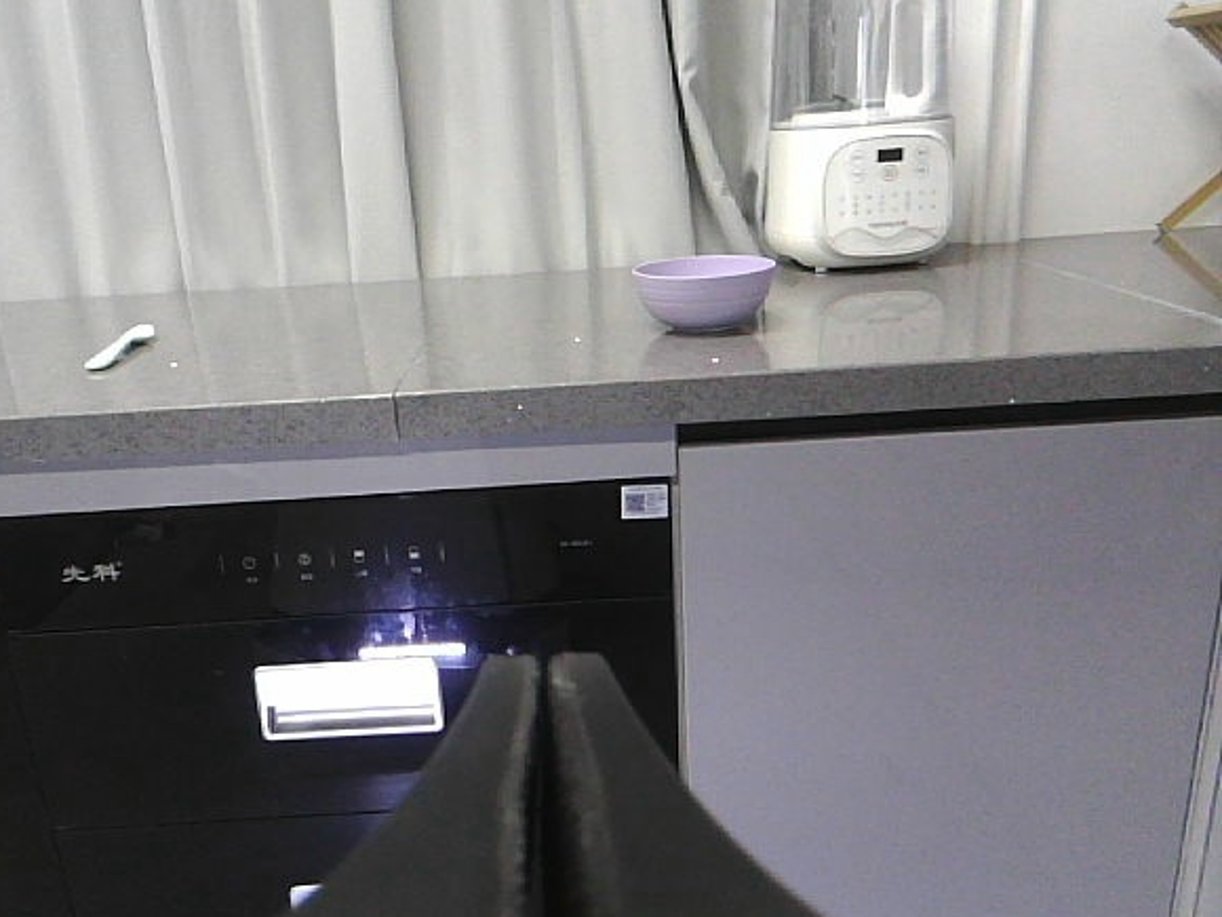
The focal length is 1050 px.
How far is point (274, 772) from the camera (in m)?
0.98
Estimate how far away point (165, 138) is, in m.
1.40
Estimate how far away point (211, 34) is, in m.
1.37
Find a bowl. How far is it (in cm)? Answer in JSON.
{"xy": [706, 289], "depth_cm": 93.9}
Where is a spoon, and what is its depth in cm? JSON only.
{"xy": [116, 346], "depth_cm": 106.3}
